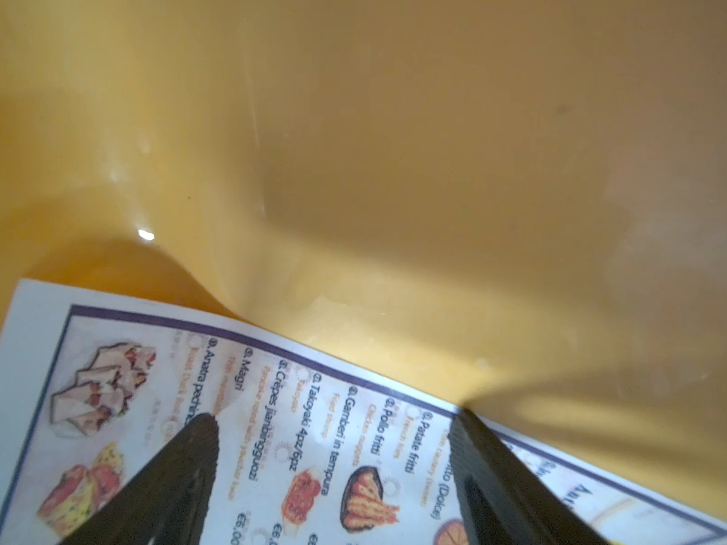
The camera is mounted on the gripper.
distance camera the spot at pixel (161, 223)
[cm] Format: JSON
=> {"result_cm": 8.4}
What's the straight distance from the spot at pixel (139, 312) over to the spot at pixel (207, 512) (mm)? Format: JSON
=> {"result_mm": 66}
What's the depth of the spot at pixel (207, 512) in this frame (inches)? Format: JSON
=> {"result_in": 3.8}
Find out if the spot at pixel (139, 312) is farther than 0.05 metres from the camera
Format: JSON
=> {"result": true}
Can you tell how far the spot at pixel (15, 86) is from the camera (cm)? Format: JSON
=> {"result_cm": 5.4}
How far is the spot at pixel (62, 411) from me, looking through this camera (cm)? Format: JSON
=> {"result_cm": 8.1}
